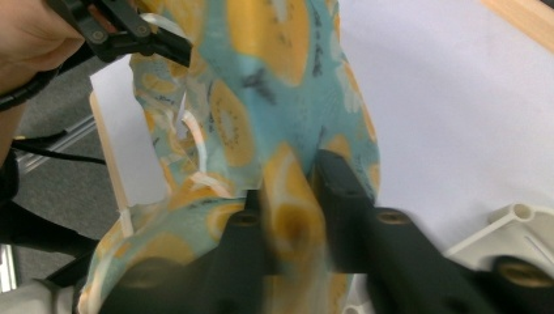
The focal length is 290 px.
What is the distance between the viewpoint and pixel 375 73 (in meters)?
0.344

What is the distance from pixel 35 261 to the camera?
108.7 centimetres

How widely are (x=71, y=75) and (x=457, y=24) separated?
1.669 m

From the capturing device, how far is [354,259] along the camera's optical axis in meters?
0.078

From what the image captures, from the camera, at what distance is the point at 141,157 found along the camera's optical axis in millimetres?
365

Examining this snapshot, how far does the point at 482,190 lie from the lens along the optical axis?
274 mm

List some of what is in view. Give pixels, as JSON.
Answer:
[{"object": "cloth", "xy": [261, 98]}]

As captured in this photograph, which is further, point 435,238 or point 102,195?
point 102,195

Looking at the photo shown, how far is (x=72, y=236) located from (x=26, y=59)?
47.3cm

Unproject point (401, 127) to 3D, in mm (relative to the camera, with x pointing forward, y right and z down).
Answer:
(313, 138, -32)

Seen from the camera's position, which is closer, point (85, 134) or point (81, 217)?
point (81, 217)

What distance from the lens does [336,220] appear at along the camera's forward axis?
0.077m

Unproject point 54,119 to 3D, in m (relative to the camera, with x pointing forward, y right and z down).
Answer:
(1.333, -1.052, -0.173)

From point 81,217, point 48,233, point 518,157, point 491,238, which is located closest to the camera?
point 491,238

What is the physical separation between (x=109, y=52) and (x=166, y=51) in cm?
3.1

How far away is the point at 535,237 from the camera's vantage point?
248mm

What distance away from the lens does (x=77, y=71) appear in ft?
4.648

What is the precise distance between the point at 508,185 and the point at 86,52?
157.3 cm
